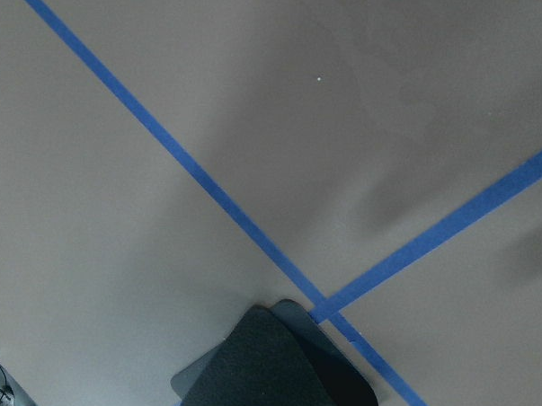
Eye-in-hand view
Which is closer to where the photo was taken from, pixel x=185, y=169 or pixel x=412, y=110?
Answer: Pixel x=412, y=110
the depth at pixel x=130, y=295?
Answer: 33.3 cm
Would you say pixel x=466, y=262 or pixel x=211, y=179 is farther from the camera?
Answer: Pixel x=211, y=179
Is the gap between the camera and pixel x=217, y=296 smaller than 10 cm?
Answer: No
